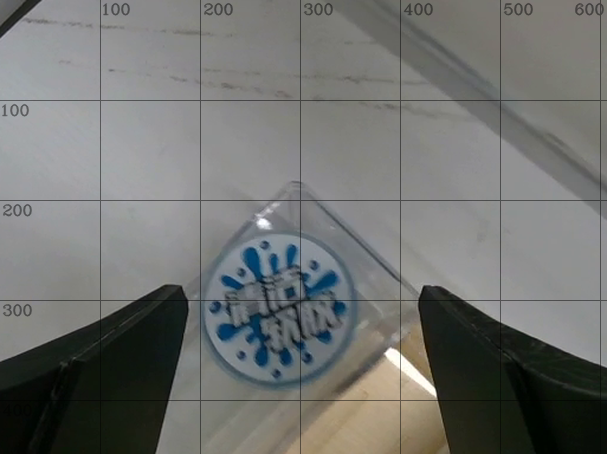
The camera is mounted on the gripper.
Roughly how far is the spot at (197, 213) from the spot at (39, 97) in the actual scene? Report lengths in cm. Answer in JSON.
{"estimate_cm": 11.4}
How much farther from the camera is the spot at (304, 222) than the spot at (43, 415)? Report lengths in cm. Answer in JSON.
{"estimate_cm": 13.2}
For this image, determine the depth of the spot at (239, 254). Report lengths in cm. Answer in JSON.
{"estimate_cm": 18.9}
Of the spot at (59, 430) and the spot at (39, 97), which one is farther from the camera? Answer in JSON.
{"estimate": "spot at (39, 97)"}
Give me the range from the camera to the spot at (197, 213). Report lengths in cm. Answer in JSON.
{"estimate_cm": 26.4}
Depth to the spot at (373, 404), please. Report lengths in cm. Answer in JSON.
{"estimate_cm": 24.6}
